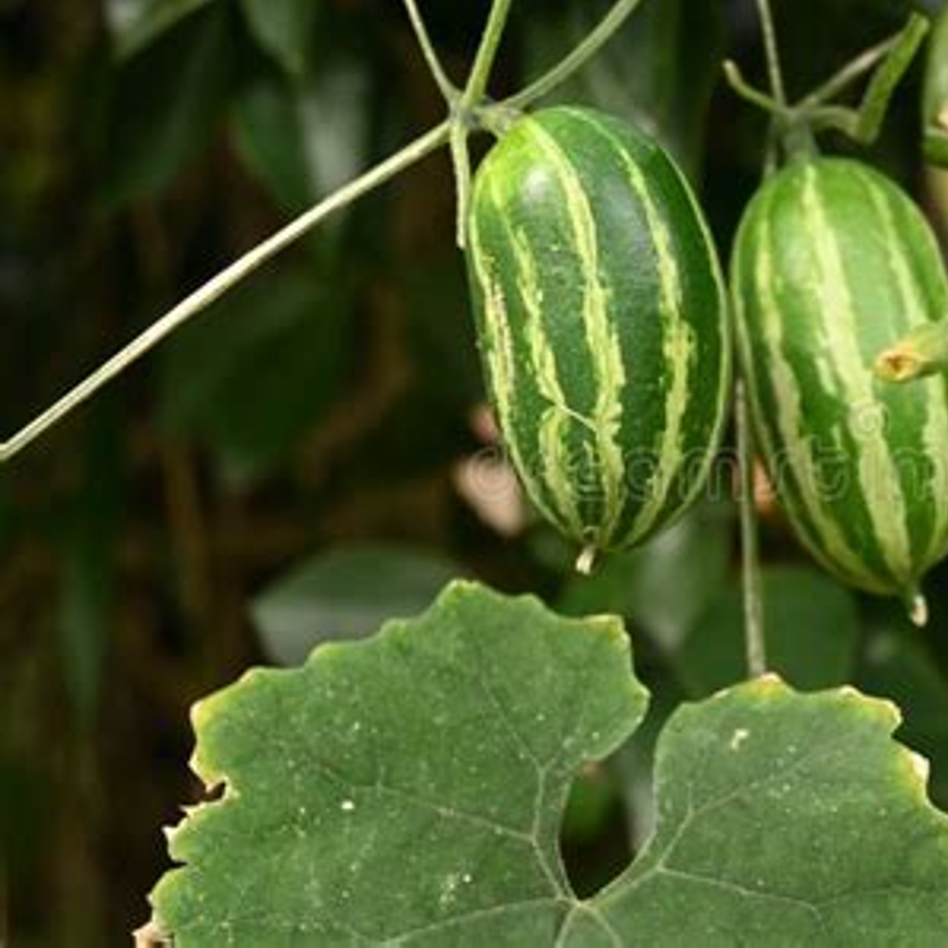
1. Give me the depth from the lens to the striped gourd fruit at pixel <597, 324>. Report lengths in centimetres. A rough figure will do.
Roughly 55cm.
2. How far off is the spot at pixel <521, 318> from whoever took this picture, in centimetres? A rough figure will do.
I'd estimate 55cm.
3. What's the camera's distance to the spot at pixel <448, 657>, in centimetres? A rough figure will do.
About 57cm.
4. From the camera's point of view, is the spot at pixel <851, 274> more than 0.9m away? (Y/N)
N
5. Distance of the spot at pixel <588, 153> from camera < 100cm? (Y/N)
Y
